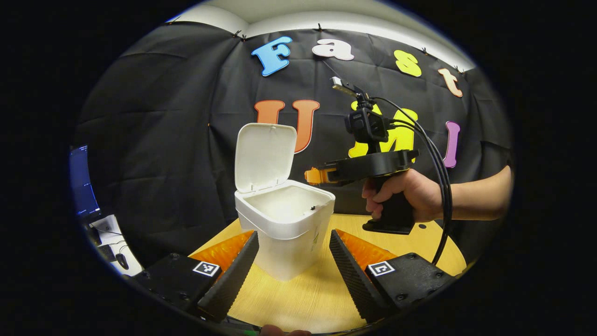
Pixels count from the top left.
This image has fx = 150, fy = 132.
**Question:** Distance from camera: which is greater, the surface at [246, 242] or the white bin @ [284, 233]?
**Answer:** The white bin @ [284, 233]

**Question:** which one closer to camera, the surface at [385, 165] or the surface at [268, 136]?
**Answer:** The surface at [385, 165]

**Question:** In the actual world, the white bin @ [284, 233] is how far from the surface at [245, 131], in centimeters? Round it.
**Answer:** Roughly 24 cm

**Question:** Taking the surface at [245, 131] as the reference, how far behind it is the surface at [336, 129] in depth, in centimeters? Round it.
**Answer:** Roughly 32 cm

